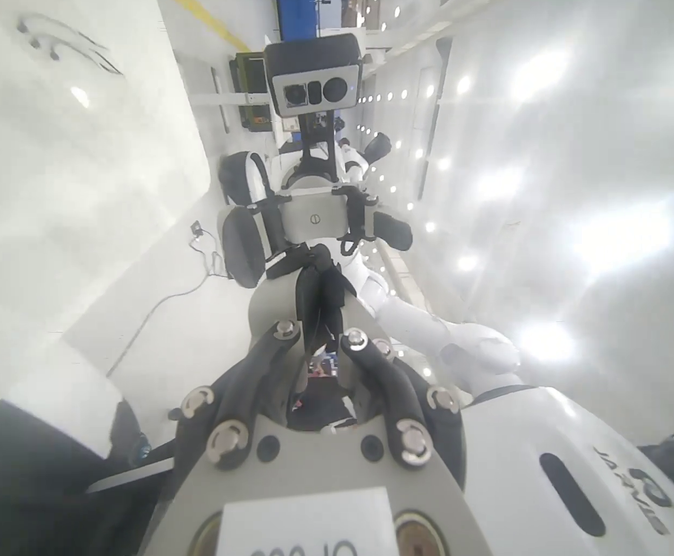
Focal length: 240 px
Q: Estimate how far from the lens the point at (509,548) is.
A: 26.3 cm
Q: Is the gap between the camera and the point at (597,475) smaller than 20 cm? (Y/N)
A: N
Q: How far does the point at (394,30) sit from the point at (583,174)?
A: 512.5 cm
